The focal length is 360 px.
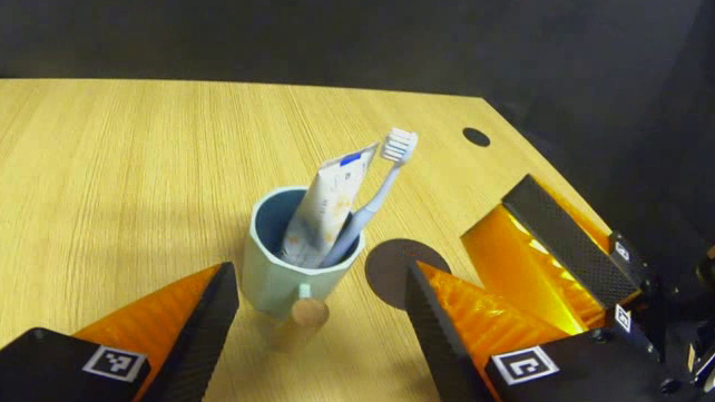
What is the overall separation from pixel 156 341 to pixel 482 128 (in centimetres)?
68.0

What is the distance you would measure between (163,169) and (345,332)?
0.275 m

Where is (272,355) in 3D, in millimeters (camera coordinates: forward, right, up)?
(265, -65, -149)

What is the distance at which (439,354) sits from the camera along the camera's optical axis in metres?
0.107

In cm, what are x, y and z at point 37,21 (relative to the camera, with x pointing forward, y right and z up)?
(26.8, -42.7, 24.1)

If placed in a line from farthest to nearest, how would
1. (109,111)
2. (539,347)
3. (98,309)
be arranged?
1. (109,111)
2. (98,309)
3. (539,347)

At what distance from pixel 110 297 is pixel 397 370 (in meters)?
0.254

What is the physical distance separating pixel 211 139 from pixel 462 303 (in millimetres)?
389

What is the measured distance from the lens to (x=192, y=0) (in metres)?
0.346

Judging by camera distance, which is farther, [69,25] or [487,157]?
[487,157]

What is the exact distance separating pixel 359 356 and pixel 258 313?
9.6 cm

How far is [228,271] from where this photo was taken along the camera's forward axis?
0.145m

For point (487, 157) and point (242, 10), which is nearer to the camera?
point (242, 10)

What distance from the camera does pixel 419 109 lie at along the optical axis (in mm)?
629

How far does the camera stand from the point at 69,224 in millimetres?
265

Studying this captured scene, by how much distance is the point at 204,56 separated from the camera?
1.410 ft

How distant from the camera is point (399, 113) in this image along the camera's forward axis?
60.2 centimetres

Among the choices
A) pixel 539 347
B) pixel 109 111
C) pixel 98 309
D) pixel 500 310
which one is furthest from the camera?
pixel 109 111

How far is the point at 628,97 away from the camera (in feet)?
2.784

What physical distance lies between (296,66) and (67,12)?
35.8 centimetres

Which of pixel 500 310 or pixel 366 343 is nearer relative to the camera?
pixel 500 310

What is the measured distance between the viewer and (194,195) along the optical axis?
0.353m

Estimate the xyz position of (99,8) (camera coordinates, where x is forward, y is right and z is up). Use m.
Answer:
(0.300, -0.329, 0.260)
